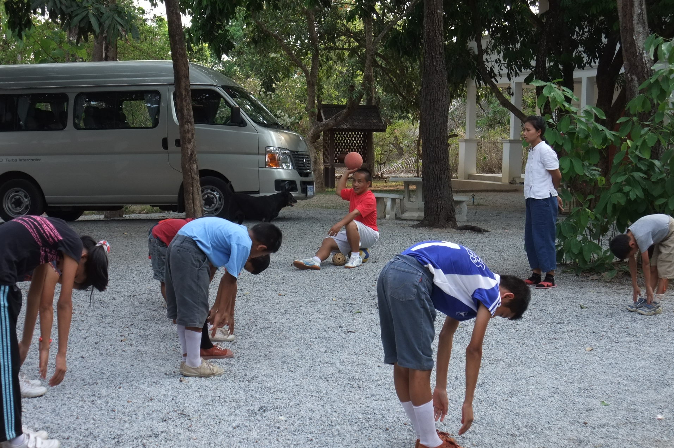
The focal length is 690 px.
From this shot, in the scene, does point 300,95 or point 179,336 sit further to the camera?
point 300,95

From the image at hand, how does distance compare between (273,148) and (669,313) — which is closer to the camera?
(669,313)

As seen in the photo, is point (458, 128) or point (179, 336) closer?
point (179, 336)

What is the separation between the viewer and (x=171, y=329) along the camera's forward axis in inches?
228

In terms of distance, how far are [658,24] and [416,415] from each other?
11439 millimetres

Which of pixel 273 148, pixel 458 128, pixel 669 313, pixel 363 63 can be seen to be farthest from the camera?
pixel 458 128

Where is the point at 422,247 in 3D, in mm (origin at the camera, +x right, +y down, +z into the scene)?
(408, 113, 3279)

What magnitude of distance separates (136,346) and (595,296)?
4.35m

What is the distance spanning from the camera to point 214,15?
41.6 ft

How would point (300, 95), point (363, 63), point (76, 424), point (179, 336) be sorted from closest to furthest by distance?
point (76, 424)
point (179, 336)
point (363, 63)
point (300, 95)

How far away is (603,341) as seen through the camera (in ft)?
17.5

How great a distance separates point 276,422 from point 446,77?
8.52m

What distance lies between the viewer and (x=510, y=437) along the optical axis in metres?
3.64

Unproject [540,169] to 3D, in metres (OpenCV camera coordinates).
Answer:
(2.01, -0.54, 6.84)

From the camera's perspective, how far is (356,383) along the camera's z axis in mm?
4468

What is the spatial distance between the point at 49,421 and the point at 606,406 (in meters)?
3.18

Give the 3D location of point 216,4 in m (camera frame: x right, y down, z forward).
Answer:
(-2.13, -3.88, 12.27)

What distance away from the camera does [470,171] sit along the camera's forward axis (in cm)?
2235

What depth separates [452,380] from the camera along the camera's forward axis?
4505 millimetres

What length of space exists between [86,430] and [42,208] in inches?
362

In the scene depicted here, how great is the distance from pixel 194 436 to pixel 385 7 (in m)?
16.7

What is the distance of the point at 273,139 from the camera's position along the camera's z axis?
11689 mm

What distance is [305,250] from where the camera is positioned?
31.0ft
